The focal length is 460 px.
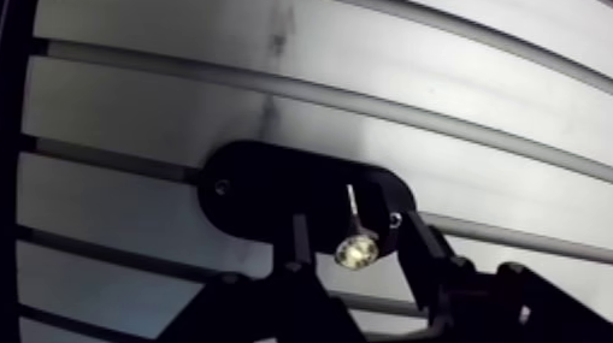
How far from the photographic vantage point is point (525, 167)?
0.227 meters

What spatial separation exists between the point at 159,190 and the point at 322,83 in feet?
0.301

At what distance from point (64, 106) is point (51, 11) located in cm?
4.9

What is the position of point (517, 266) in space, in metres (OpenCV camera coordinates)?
(0.068, 0.030, 0.135)

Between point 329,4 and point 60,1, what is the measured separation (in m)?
0.129

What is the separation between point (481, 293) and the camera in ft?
0.387

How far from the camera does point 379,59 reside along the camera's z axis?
0.210m

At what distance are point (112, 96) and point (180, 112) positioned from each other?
34mm

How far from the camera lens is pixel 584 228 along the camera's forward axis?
0.239m

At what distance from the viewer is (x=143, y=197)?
213mm

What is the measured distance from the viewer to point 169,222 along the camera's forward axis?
21.7cm

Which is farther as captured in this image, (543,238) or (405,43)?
(543,238)

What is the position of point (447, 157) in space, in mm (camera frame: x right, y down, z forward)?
(70, -7, 222)

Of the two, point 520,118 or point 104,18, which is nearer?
point 104,18

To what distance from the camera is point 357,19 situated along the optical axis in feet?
0.674

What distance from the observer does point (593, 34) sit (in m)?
0.216

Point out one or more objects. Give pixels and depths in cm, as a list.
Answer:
- black holder (251,185): 20.7 cm
- bolt (355,250): 17.2 cm

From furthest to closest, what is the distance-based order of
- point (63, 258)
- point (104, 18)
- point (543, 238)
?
point (543, 238), point (63, 258), point (104, 18)
